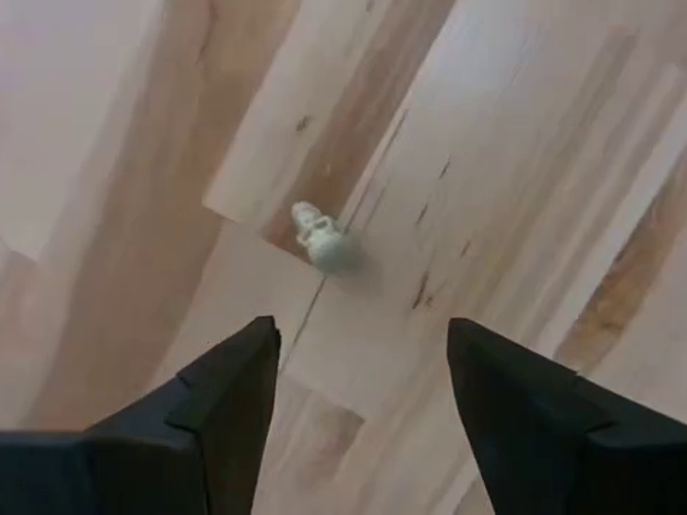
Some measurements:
is the camera less than 5 inches away from the point at <315, 355>
Format: JSON
=> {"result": false}
Between the point at <533, 464> and the point at <483, 85>, which is nearer the lens? Format: JSON
=> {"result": "point at <533, 464>"}
Camera-to-point at <314, 239> range, in inches? A rough figure will do. Format: JSON
=> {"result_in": 6}
At what distance from the camera does the point at <661, 89> appear, in inches? A rough figure will do. Format: JSON
=> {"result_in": 6}
Give me the range from the camera to the point at <673, 178>. Use inches. A rough figure will do. Format: JSON
=> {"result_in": 6}
distance camera the point at <598, 47>
Use inches. A rough figure will do. Format: JSON
=> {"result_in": 6}
